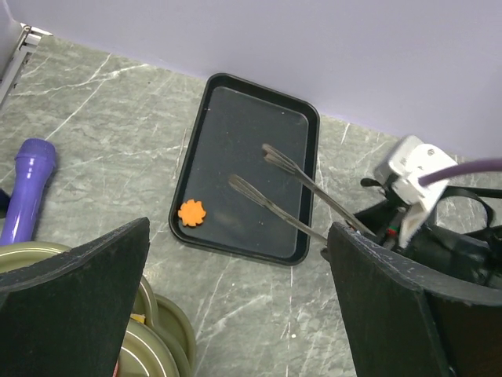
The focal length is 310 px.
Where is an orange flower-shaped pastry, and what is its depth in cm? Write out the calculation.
Position in the image: (192, 214)
Opposite edges: (186, 202), (198, 225)
Size in the image = sqrt((198 - 186)^2 + (225 - 202)^2) = 26 px
True size ≈ 4.3 cm
Distance = focal length * true size / size in the image = 310 * 4.3 / 26 = 51.3 cm
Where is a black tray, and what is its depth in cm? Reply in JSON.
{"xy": [243, 115], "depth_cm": 61.1}
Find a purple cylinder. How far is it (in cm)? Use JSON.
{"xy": [35, 159], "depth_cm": 42.8}
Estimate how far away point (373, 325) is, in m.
0.093
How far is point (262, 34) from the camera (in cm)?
52.2
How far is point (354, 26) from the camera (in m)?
0.493
